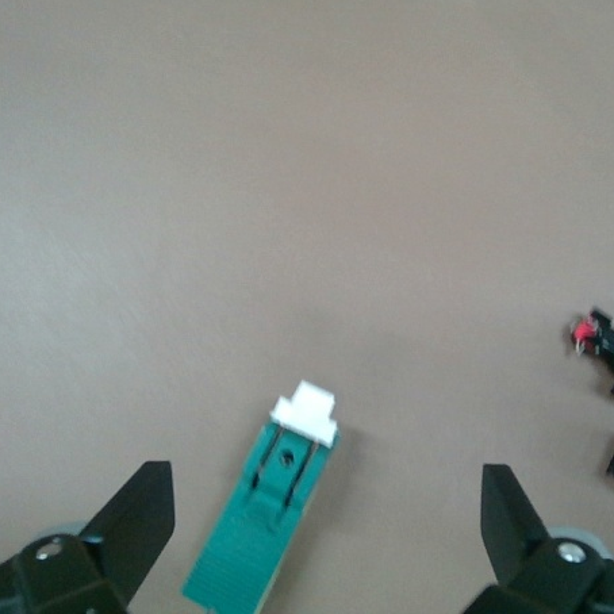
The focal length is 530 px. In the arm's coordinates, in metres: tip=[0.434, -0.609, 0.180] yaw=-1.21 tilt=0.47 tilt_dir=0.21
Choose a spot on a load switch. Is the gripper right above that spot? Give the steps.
Load switch: at (263, 520)
Spot straight below the gripper: (324, 497)
Error right in the image ≈ -0.034 m
Error up in the image ≈ -0.012 m
Image right, in the arm's axes = (cos(yaw), sin(yaw)) = (cos(-1.21), sin(-1.21)) = (0.353, -0.936)
Image up, in the arm's axes = (-sin(yaw), cos(yaw)) = (0.936, 0.353)
Move = error right × image right + error up × image up = -0.034 × (0.353, -0.936) + (-0.012) × (0.936, 0.353) = (-0.023, 0.028) m
Goal = tip + move = (0.434, -0.609) + (-0.023, 0.028) = (0.411, -0.581) m
Length of the move = √((-0.023)² + 0.028²) = 0.036 m
Lined up (within 0.02 m)? 0.036 ≥ 0.02, so no
